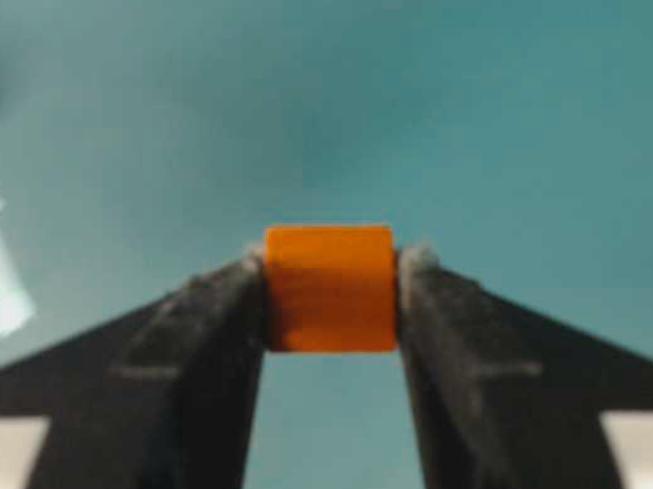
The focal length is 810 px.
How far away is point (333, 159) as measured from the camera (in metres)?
0.338

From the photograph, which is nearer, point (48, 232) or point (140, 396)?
point (140, 396)

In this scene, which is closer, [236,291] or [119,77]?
[236,291]

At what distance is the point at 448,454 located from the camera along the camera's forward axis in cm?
11.5

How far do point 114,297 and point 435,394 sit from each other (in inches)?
9.39

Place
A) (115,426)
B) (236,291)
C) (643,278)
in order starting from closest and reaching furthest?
(115,426)
(236,291)
(643,278)

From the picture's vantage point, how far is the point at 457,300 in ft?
0.389

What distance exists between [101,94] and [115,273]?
8.0 cm

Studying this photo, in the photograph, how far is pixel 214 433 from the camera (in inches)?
4.52

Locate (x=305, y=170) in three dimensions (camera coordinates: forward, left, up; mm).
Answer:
(339, 9, 31)

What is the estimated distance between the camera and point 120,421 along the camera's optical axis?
8.1 centimetres

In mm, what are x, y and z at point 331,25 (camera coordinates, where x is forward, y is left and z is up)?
(349, -2, 94)

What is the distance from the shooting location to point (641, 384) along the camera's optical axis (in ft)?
0.285

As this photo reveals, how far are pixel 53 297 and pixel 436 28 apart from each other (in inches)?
7.78

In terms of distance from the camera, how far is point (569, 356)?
9.6cm

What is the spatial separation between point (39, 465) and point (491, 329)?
57mm

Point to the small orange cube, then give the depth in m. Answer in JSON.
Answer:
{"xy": [331, 288], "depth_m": 0.138}

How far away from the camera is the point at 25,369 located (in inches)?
3.61
